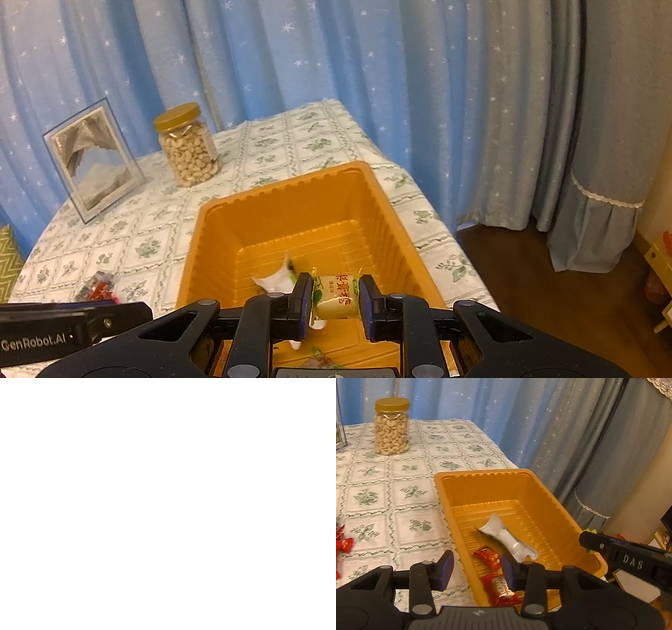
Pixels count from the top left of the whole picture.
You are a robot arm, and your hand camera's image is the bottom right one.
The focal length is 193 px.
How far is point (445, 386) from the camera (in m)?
0.663
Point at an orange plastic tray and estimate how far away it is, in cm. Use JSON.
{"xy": [517, 485], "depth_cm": 40.8}
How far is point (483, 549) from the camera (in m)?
0.296
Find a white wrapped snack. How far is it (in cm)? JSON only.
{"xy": [505, 536], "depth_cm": 30.8}
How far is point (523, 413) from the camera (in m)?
0.853
